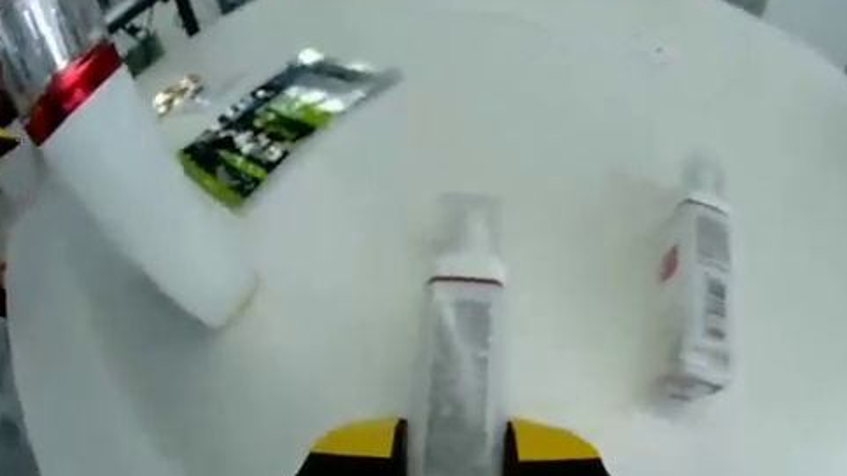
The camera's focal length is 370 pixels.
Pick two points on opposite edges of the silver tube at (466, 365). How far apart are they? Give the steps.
True size ~ 2.6 cm
Edges: (414, 365), (500, 366)
Size in the image = sqrt((500 - 414)**2 + (366 - 365)**2) = 86 px
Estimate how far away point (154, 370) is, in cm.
13.3
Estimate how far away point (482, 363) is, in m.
0.106
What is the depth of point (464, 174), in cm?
19.6
